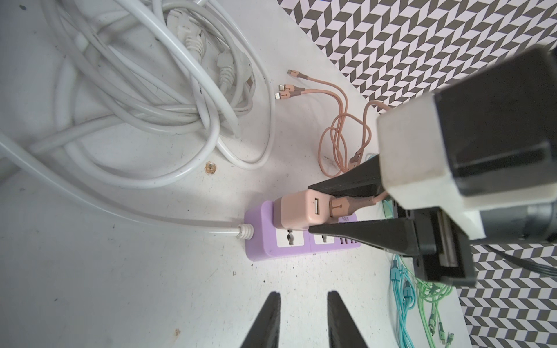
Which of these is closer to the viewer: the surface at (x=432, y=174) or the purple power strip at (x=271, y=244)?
The surface at (x=432, y=174).

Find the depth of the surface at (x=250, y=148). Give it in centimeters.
22.6 cm.

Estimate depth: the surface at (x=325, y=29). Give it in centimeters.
44.7 cm.

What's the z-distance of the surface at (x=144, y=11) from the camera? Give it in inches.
3.8 in.

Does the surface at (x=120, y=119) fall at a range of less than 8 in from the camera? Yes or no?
Yes.

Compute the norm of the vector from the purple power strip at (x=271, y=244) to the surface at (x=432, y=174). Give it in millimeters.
132 mm.

